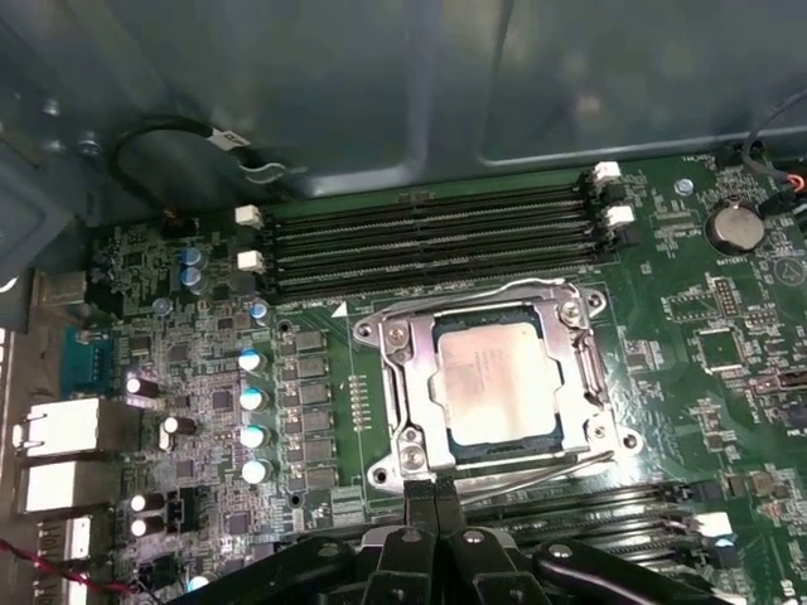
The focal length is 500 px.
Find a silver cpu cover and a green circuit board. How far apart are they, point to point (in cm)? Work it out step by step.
Silver cpu cover: pixel (494, 368), depth ≈ 18.8 cm
Green circuit board: pixel (699, 320), depth ≈ 20.1 cm
Difference in the image plane ≈ 8.7 cm
Depth difference = 20.1 − 18.8 = 1.3 cm
Distance = √(difference in the image plane² + depth difference²) = √(8.7² + 1.3²) = 8.8 cm
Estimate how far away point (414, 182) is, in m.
0.220
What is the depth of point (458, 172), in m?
0.217
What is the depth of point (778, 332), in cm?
19.9
